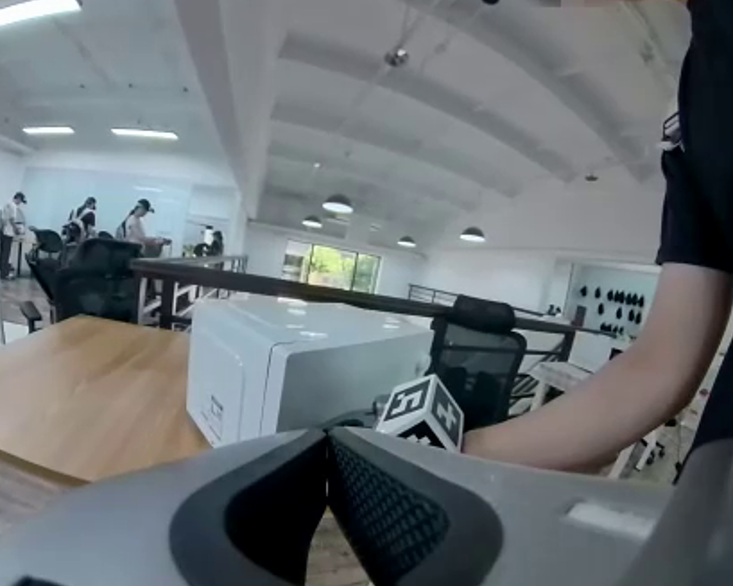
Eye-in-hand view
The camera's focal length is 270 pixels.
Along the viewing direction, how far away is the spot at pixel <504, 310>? Its depth is about 1.443 metres.
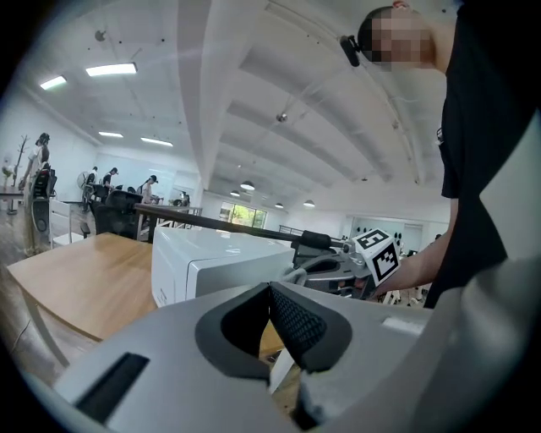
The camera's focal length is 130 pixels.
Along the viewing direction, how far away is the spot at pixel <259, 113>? Its depth is about 2.691 metres.
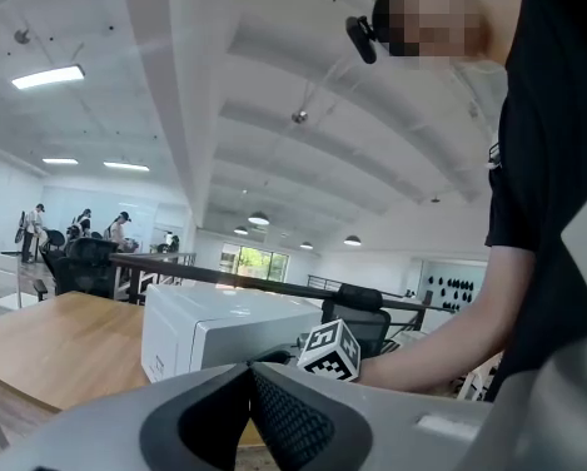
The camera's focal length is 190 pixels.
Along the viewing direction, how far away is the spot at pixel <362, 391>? Its depth is about 0.061 metres.
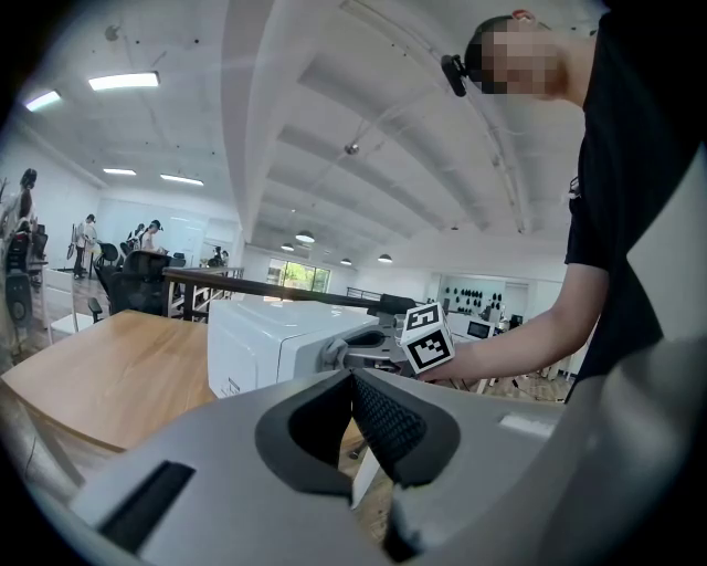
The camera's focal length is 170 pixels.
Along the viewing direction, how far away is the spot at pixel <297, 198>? Its depth is about 4.468 metres.
